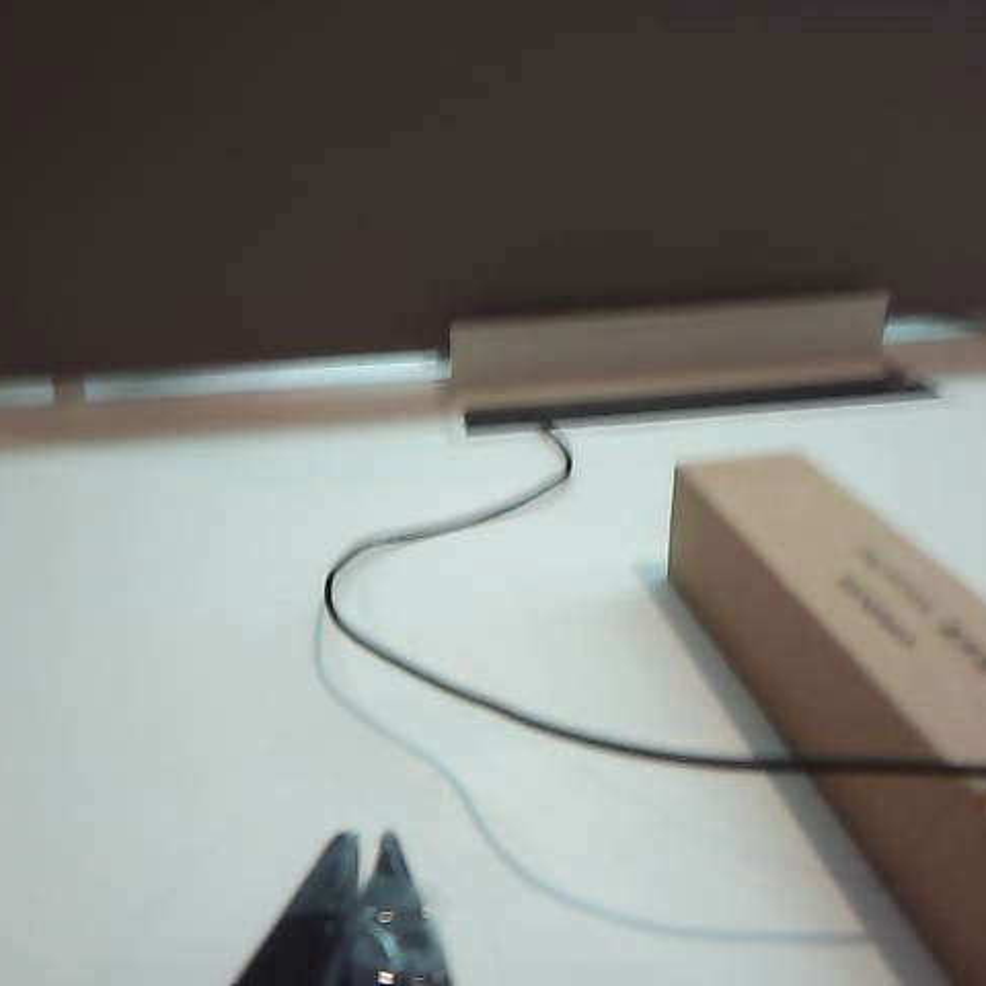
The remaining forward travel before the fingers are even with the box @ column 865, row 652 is 19 cm.
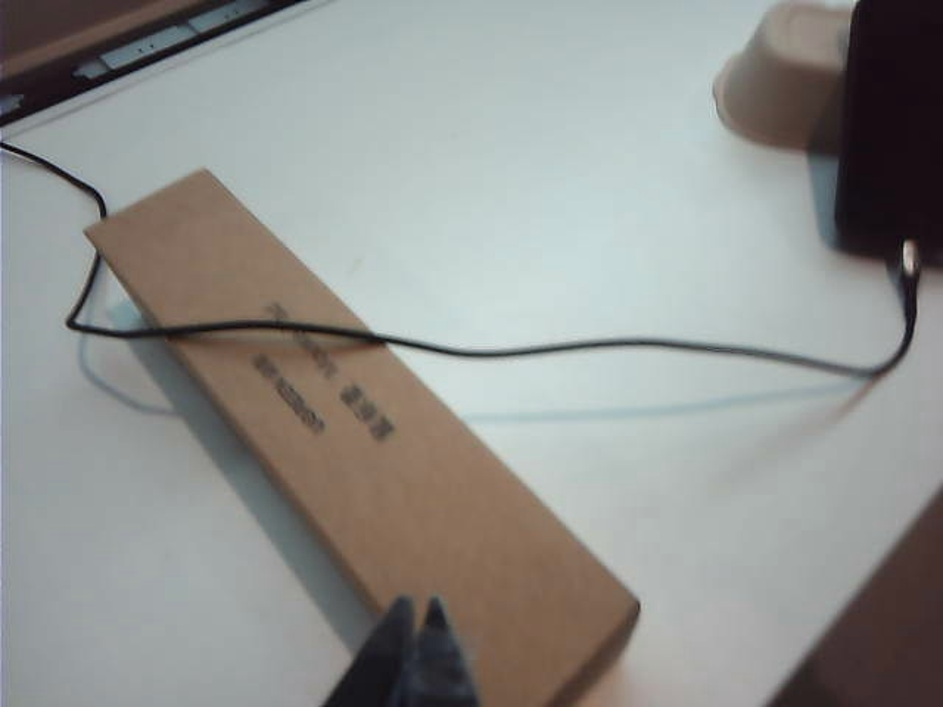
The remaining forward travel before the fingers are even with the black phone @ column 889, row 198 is 31 cm.
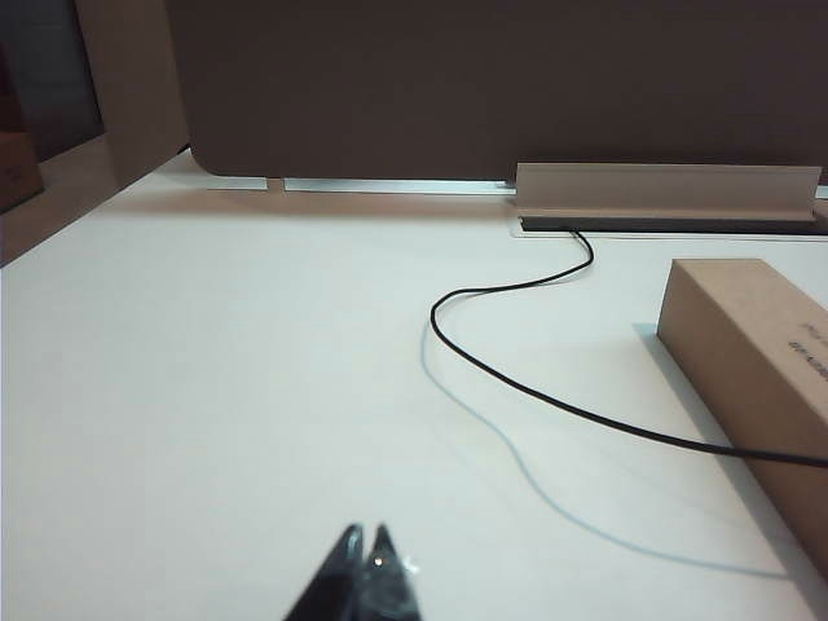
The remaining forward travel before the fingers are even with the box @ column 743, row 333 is 23 cm.
